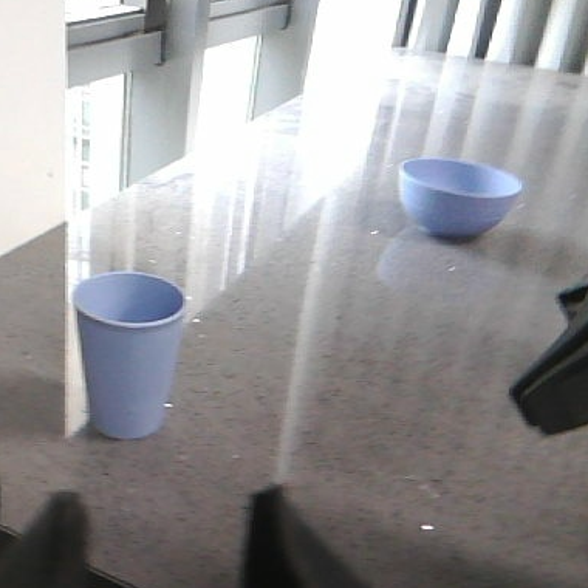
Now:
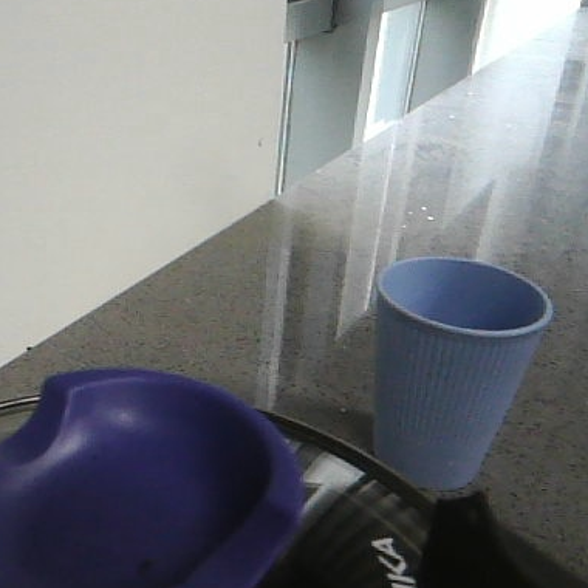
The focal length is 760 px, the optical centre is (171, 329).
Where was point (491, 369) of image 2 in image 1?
[144, 349]
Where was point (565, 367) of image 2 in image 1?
[252, 351]
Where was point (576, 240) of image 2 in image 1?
[299, 255]
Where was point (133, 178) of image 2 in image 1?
out of view
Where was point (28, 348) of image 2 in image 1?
out of view
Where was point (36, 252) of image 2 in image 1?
out of view
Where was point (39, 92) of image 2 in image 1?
out of view
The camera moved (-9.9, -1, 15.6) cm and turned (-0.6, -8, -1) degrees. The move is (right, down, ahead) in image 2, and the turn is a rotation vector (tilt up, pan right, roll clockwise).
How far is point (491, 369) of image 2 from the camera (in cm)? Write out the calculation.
In image 1: (144, 349)
Lens distortion: small
With the camera's turn undone = (144, 349) rotated by (0.6, 8, 1) degrees = (250, 342)
Shift in x = 250 - 491 = -241 px
Pixels from centre = 250 - 171 = 79 px
Depth = (focal length * move right - pixels from centre * move ahead) / shift = (760 * (-9.9) - 79 * 15.6) / (-241) = (-7524 - 1232.4) / (-241) = -8756.4 / (-241) = 36.3 cm
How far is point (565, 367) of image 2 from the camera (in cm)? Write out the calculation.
In image 1: (252, 351)
Lens distortion: small
With the camera's turn undone = (252, 351) rotated by (0.6, 8, 1) degrees = (361, 346)
Shift in x = 361 - 565 = -204 px
Pixels from centre = 361 - 171 = 190 px
Depth = (focal length * move right - pixels from centre * move ahead) / shift = (760 * (-9.9) - 190 * 15.6) / (-204) = (-7524 - 2964) / (-204) = -10488 / (-204) = 51.4 cm
